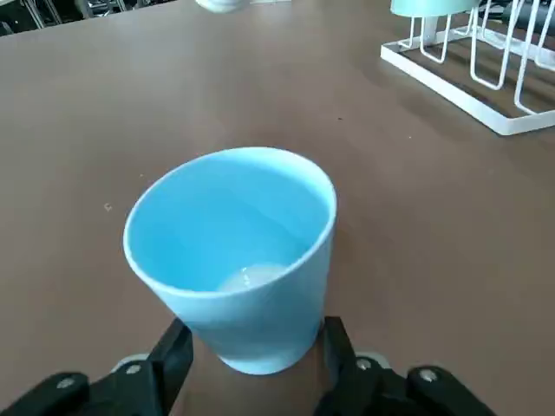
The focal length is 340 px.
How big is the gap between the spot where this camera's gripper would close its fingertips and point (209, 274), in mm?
36

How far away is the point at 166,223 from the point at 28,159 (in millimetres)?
304

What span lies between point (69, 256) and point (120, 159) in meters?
0.12

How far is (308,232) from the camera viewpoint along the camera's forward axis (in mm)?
155

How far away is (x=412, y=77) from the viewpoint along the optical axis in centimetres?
37.2

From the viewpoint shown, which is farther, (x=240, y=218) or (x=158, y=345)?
(x=240, y=218)

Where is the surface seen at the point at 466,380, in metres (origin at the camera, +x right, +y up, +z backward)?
(0.080, -0.073, -0.142)

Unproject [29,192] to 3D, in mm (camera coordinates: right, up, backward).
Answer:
(-223, 15, -297)

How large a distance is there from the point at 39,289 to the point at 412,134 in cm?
30.0

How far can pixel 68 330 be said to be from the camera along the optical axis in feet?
0.61

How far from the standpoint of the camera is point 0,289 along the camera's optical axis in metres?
0.22

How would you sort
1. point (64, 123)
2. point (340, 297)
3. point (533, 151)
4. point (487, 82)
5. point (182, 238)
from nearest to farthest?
point (182, 238) → point (340, 297) → point (533, 151) → point (487, 82) → point (64, 123)

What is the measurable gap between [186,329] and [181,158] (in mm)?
201

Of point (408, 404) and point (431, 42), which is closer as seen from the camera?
point (408, 404)

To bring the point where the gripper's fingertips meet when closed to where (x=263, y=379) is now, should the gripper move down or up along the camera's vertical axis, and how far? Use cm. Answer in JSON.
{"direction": "down", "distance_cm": 2.3}

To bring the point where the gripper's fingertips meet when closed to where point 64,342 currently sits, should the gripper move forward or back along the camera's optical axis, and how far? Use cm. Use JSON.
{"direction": "forward", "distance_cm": 2.5}

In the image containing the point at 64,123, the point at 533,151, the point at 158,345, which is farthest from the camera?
the point at 64,123

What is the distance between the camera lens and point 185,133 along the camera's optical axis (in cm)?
34.2

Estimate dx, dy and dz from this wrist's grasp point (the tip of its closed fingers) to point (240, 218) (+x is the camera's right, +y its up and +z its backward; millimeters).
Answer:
(-10, 50, -7)

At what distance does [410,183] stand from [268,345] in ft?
0.55

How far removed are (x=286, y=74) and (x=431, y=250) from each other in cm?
31.5

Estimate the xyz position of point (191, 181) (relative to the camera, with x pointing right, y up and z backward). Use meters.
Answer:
(-0.037, 0.012, -0.142)

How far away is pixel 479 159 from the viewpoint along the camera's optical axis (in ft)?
0.82

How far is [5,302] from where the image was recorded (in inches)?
8.13

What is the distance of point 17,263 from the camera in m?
0.23

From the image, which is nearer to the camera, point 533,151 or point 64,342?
point 64,342

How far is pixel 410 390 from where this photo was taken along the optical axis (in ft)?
0.32
